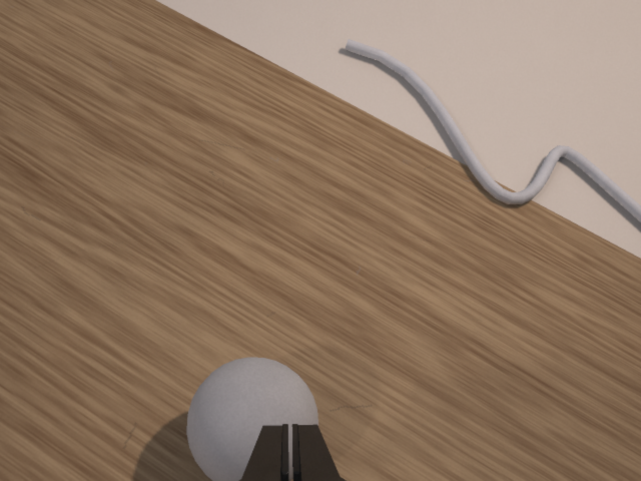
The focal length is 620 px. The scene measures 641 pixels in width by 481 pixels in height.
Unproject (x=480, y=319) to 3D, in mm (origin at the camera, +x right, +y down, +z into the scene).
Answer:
(70, 35, 277)

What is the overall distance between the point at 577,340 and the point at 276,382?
0.16 metres

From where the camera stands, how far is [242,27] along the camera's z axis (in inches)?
14.57

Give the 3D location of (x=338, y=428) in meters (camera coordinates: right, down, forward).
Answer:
(0.006, 0.070, 0.232)

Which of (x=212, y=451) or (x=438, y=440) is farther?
(x=438, y=440)

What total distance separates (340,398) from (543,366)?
0.09 meters

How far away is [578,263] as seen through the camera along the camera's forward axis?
0.31m

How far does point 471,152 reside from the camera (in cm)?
33.4

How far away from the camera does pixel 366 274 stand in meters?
0.28

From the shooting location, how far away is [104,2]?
353mm

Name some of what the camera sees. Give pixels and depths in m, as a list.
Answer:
- ball (243, 412): 0.184 m

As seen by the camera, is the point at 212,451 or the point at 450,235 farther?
the point at 450,235

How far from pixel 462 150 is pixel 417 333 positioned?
0.387ft

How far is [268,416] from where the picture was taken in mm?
184

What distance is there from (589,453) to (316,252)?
5.38 inches

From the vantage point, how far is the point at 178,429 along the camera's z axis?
0.22 m

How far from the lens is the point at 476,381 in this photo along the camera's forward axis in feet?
0.84
